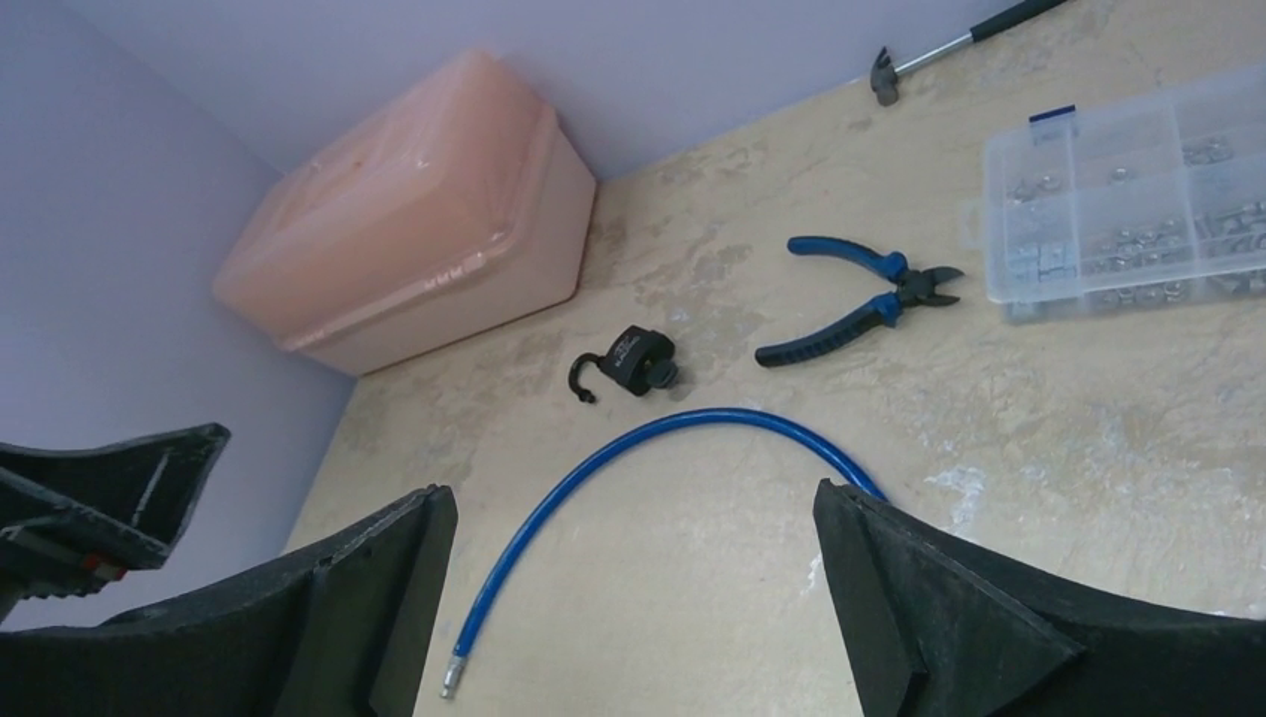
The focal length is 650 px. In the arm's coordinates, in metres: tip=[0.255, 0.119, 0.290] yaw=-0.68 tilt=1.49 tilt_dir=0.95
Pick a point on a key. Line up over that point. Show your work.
Key: pixel (668, 371)
Spot straight below the gripper: below the picture
Error right in the picture: about -0.131 m
Error up in the picture: about 0.285 m
Picture right, in the arm's axes = (cos(yaw), sin(yaw)) = (cos(-0.68), sin(-0.68)) = (0.778, -0.629)
Picture up, in the arm's axes = (-sin(yaw), cos(yaw)) = (0.629, 0.778)
Move = error right * picture right + error up * picture up = -0.131 * (0.778, -0.629) + 0.285 * (0.629, 0.778) = (0.077, 0.304) m
Goal = tip + move = (0.255, 0.119) + (0.077, 0.304) = (0.332, 0.423) m
Distance to move = sqrt(0.077^2 + 0.304^2) = 0.314 m
Already lined up (within 0.02 m)? 0.314 >= 0.02, so no
